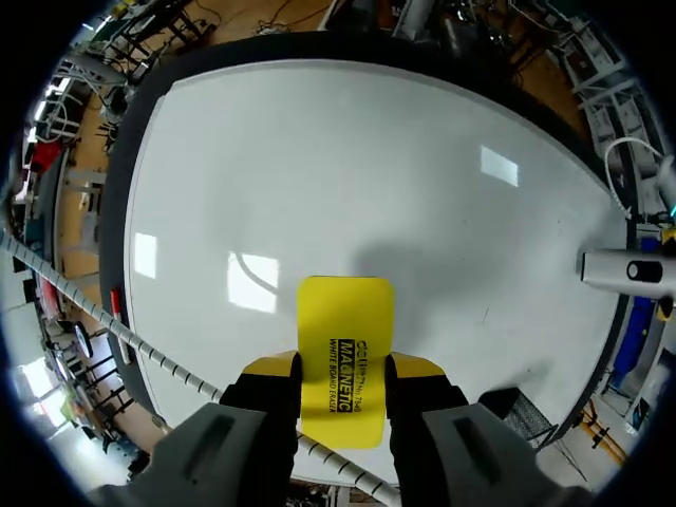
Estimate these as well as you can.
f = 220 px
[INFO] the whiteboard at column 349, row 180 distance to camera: 17.9 cm
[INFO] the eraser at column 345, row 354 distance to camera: 9.7 cm
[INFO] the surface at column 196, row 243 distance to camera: 19.0 cm
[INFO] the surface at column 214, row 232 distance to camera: 18.8 cm
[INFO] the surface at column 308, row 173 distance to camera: 18.0 cm
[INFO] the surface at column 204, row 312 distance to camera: 19.7 cm
